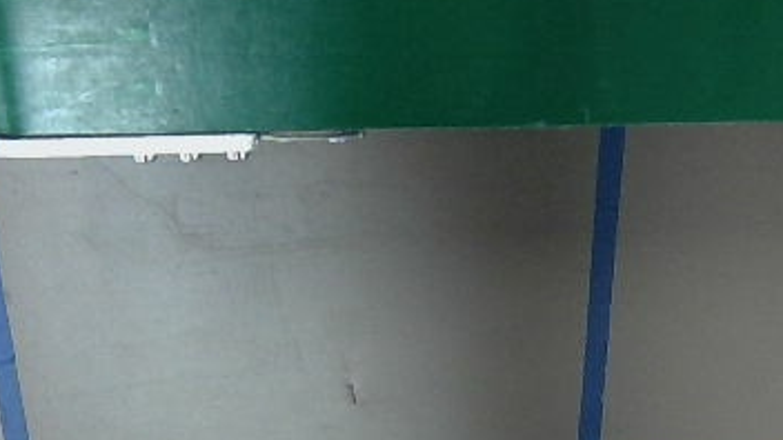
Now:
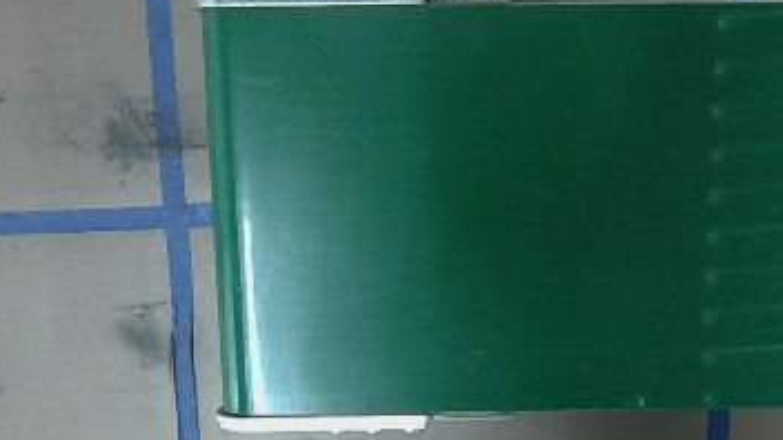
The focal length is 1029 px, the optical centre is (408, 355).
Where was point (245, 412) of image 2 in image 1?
[18, 131]
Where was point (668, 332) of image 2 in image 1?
[550, 24]
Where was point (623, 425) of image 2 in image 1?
[500, 164]
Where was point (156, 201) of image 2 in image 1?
out of view
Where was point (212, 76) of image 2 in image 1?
out of view
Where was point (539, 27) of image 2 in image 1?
out of view
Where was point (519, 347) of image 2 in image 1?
[365, 44]
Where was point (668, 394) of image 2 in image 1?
[549, 105]
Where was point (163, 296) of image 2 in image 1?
out of view
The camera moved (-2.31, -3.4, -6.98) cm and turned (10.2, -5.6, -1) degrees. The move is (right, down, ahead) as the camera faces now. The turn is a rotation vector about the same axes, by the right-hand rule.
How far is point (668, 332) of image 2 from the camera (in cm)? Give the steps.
In image 1: (550, 24)
Lens distortion: small
Corrected for the turn = (550, 24) rotated by (-10.2, 5.6, 1) degrees = (651, 216)
Shift in y = 216 - 332 = -116 px
Pixels from centre = 216 - 355 = -139 px
Depth = (focal length * move down - pixels from centre * move ahead) / shift = (1029 * (-3.4) - (-139) * (-6.98)) / (-116) = (-3498.6 - 970.22) / (-116) = -4468.82 / (-116) = 38.5 cm
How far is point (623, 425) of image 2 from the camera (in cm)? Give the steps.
In image 1: (500, 164)
Lens distortion: small
Corrected for the turn = (500, 164) rotated by (-10.2, 5.6, 1) degrees = (602, 351)
Shift in y = 351 - 425 = -74 px
Pixels from centre = 351 - 355 = -4 px
Depth = (focal length * move down - pixels from centre * move ahead) / shift = (1029 * (-3.4) - (-4) * (-6.98)) / (-74) = (-3498.6 - 27.92) / (-74) = -3526.52 / (-74) = 47.7 cm
